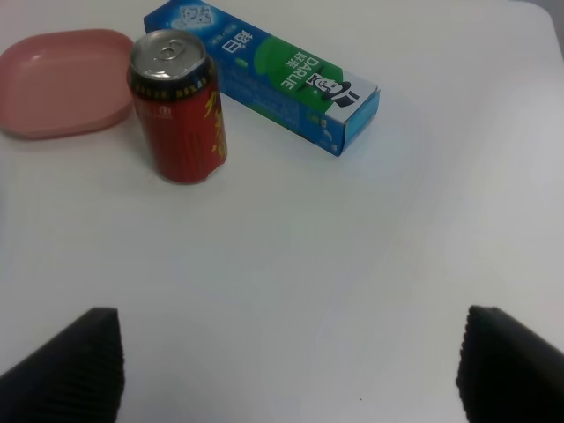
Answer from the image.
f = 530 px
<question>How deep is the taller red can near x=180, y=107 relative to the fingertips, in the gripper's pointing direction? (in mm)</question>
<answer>Around 292 mm</answer>
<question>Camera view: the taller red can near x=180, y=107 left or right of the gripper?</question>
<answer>Left</answer>
